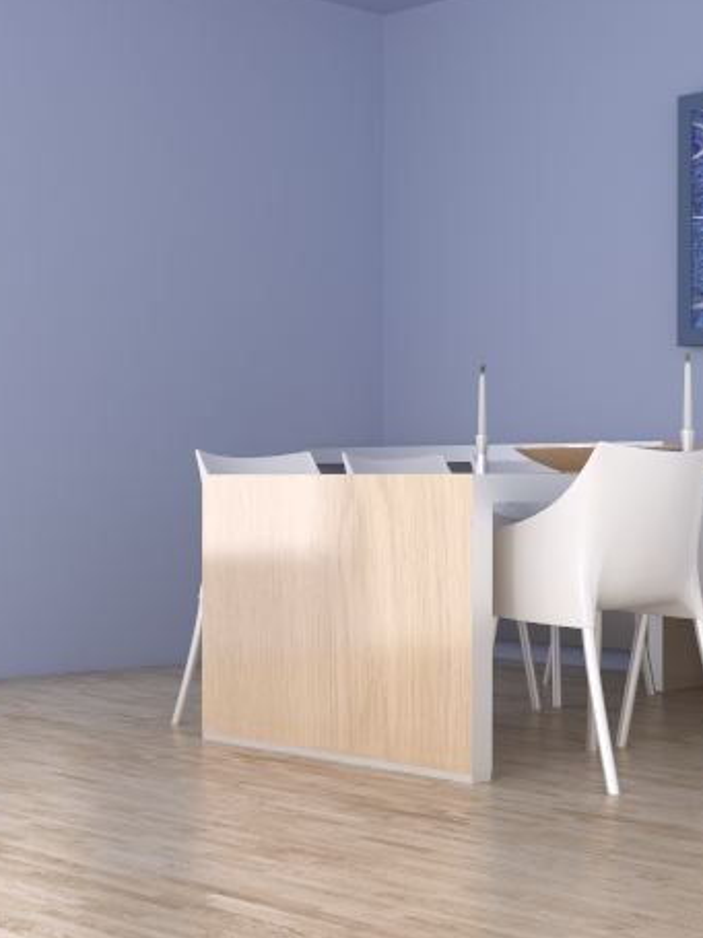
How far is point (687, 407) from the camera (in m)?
4.95
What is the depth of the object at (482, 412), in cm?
553.3
